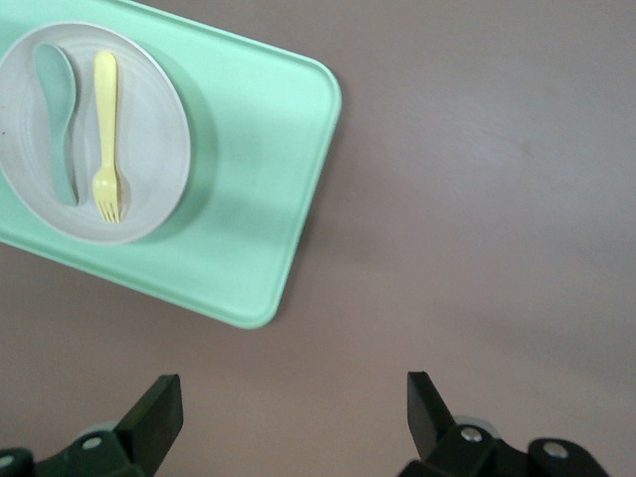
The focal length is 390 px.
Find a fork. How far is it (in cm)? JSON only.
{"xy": [104, 65], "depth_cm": 33.5}
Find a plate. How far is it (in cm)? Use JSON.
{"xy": [153, 134], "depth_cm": 36.3}
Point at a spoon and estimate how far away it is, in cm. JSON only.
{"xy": [54, 72], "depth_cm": 33.7}
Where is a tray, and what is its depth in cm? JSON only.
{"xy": [261, 103], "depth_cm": 34.3}
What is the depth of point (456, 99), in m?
0.322
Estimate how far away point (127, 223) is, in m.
0.390
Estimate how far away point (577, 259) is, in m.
0.343
